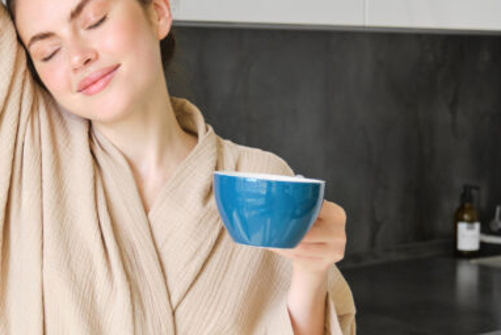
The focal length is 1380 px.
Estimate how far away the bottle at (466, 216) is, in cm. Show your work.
Opposite edges: (468, 184), (468, 256)
Actual size ≈ 16.9 cm
Size in the image = 256 − 184 = 72 px
Depth = focal length × actual size ÷ size in the image = 1380 × 16.9 ÷ 72 = 323.9 cm
